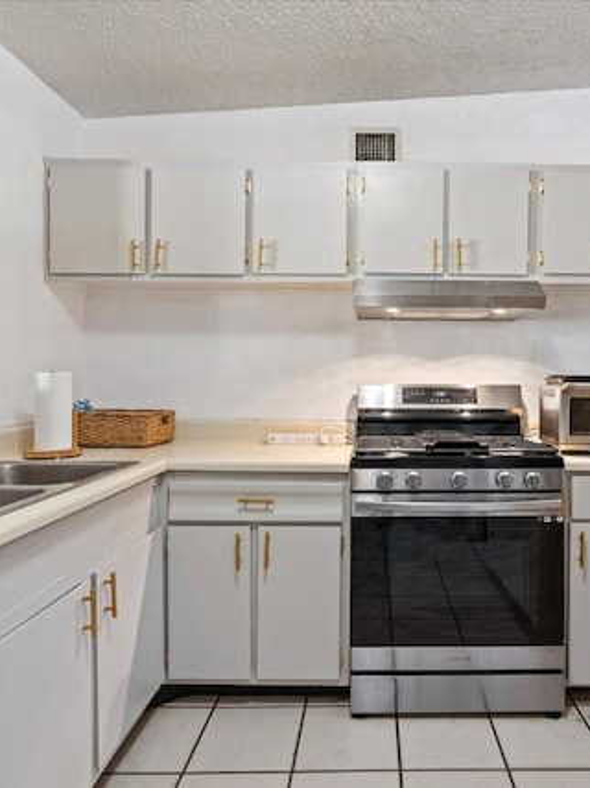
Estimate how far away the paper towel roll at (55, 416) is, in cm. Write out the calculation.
Opposite edges: (53, 371), (53, 451)
Physical size ≈ 29.4 cm
Size in the image = 451 − 371 = 80 px
Focal length ≈ 620 px
Distance from the camera = focal length × physical size ÷ size in the image = 620 × 29.4 ÷ 80 = 227.8 cm
